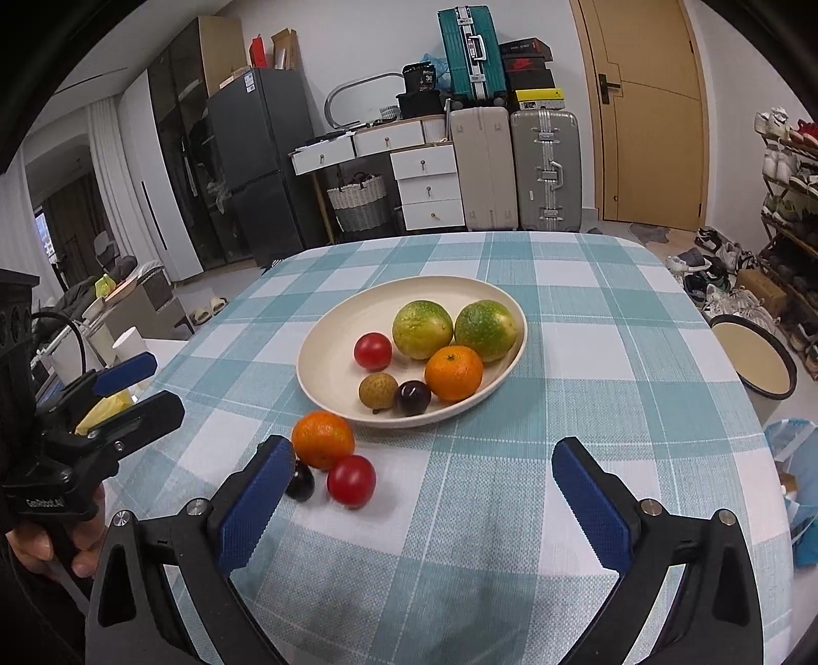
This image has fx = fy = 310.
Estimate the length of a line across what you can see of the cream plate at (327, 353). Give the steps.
Actual size ≈ 19.8 cm
Opposite edges: (299, 383), (525, 320)
Apparent size = √((525 - 299)² + (383 - 320)²) = 235 px
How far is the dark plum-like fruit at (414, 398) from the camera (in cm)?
21.5
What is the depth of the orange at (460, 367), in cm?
22.1
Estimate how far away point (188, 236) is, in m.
2.383
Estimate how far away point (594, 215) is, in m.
2.131
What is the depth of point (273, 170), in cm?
165.7
